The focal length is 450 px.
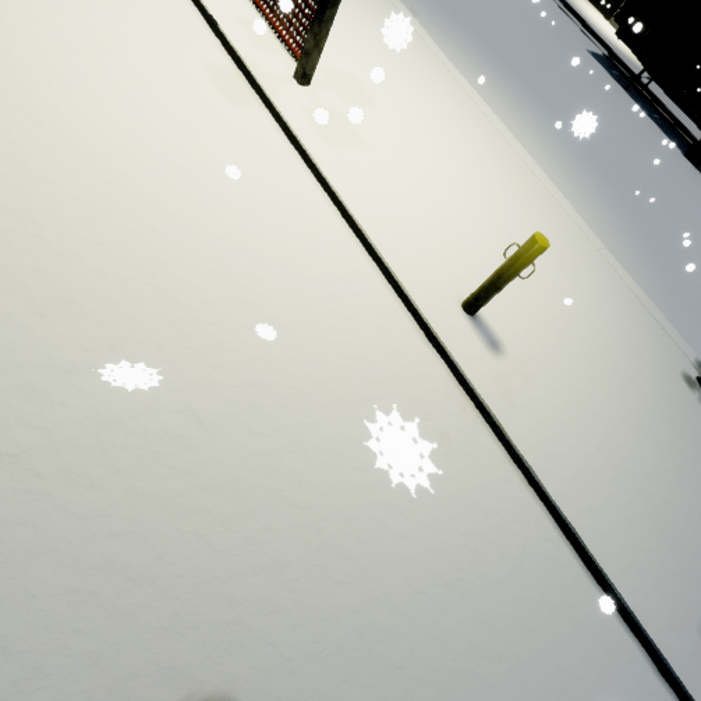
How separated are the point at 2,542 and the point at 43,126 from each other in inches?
142

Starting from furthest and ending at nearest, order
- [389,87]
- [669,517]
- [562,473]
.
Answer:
[389,87], [669,517], [562,473]

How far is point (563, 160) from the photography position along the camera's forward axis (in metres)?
10.6

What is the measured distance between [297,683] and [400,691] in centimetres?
76

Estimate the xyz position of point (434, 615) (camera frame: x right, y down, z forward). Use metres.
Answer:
(0.65, 2.05, 3.29)

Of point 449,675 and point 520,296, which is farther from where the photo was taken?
point 520,296

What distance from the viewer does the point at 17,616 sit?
231 cm

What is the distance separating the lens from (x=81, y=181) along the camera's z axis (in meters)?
4.02

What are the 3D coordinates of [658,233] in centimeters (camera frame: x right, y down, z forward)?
(754, -281, 1103)

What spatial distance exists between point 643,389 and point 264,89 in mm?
6597

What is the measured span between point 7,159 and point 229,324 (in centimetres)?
220

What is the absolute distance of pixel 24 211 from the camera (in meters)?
3.63

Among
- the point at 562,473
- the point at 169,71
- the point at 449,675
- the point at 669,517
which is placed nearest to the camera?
the point at 449,675

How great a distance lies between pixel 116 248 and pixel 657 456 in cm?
647

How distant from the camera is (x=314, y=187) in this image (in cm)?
550

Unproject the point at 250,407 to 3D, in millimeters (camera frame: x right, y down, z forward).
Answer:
(-801, 471, 3559)

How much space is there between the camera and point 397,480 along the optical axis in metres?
0.78

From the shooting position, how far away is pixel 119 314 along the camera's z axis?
3511 millimetres

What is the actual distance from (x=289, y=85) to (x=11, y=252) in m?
4.29

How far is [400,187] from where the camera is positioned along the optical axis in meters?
6.12

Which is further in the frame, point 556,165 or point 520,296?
point 556,165

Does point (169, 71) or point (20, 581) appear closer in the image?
point (20, 581)

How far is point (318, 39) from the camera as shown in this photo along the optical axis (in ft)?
19.4
